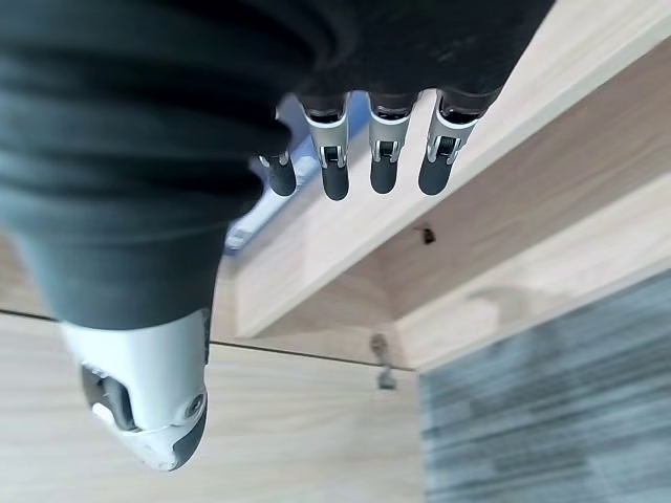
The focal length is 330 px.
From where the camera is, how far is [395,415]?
0.581m

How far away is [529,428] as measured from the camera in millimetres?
602

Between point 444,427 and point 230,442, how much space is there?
516mm

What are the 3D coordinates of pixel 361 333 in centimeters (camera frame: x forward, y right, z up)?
(57.4, 7.5, -11.6)

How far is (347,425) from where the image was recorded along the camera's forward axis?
1.600 ft

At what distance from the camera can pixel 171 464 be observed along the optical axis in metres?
0.098

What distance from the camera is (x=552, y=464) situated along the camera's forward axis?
0.563 meters

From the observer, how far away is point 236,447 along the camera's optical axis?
35.8cm

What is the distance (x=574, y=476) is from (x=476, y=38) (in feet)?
2.365

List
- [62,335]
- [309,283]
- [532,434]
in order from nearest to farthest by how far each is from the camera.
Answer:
[62,335]
[309,283]
[532,434]

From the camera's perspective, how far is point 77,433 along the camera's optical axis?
267mm

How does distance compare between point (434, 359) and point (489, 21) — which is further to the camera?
point (434, 359)

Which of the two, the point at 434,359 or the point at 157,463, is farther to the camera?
the point at 434,359

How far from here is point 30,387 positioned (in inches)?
9.99

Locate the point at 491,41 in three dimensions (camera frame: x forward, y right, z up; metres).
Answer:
(0.066, 0.034, 0.044)

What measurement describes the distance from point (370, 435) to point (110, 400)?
1.694ft

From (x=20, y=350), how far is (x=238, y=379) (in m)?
0.196
